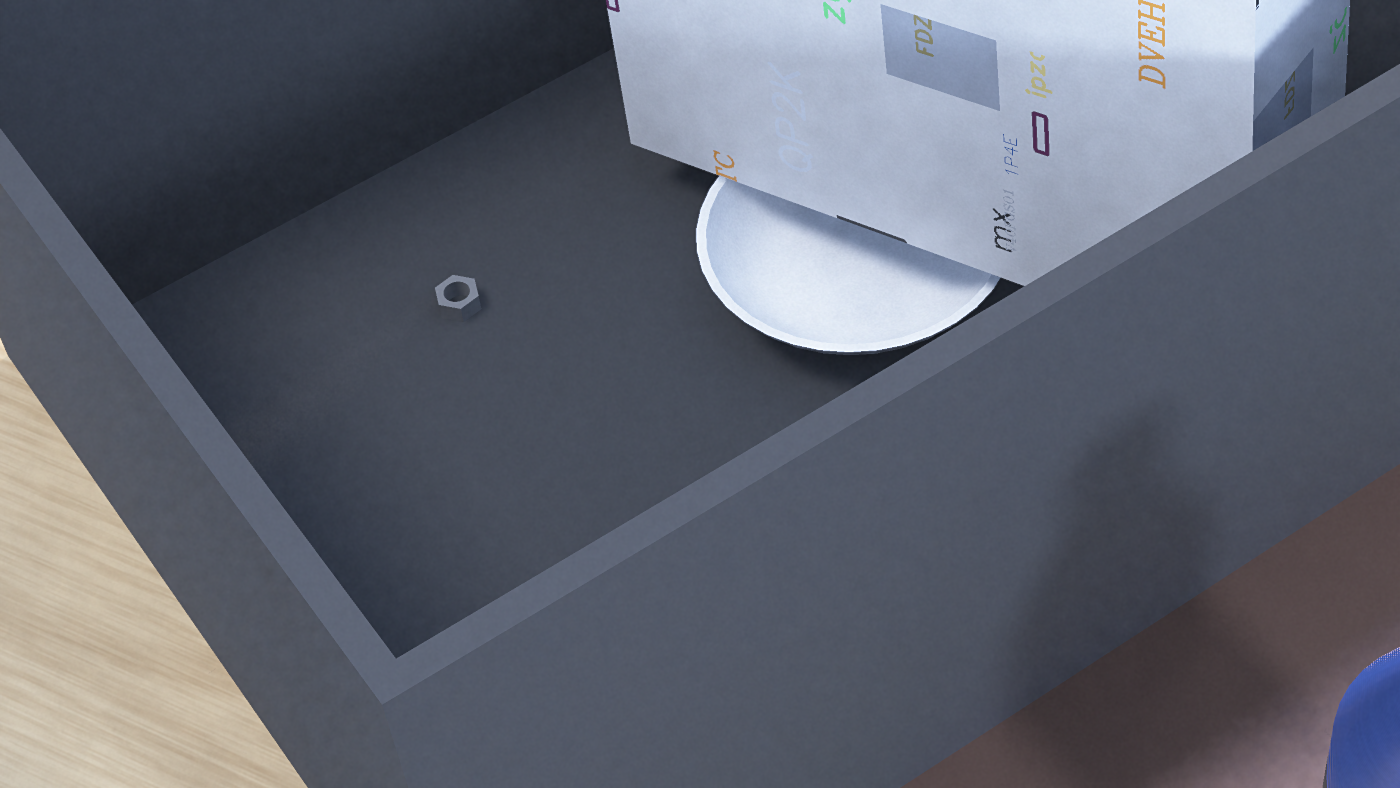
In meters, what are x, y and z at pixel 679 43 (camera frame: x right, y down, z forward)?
(-0.006, -0.107, 0.864)

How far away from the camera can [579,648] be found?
2.104 ft

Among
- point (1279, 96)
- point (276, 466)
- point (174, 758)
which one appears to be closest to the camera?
point (1279, 96)

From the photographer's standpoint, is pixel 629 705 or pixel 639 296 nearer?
pixel 629 705

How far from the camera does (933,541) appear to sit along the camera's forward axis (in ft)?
2.31

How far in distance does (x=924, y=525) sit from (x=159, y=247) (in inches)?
12.55

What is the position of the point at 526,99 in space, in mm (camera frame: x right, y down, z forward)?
(-59, -99, 957)

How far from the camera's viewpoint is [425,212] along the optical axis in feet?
3.05

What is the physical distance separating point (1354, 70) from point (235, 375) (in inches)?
14.37

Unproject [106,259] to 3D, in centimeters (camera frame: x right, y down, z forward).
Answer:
(-18.7, -4.2, 89.5)

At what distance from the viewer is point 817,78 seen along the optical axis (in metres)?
0.84

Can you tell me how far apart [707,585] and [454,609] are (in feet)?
0.62

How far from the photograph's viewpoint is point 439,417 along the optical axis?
0.87 metres

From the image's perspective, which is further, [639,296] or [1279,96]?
[639,296]

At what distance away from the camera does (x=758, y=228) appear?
2.959ft

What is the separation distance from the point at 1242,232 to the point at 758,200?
24.0 cm

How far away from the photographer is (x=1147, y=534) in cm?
76.9

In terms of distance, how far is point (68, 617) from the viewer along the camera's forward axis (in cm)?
84.2

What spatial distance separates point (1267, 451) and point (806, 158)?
173mm

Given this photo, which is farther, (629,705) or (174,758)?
(174,758)

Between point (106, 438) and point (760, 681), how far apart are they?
0.21 m

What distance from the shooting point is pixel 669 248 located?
91.0 centimetres

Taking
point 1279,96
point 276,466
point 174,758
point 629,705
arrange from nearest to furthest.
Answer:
point 629,705 → point 1279,96 → point 174,758 → point 276,466
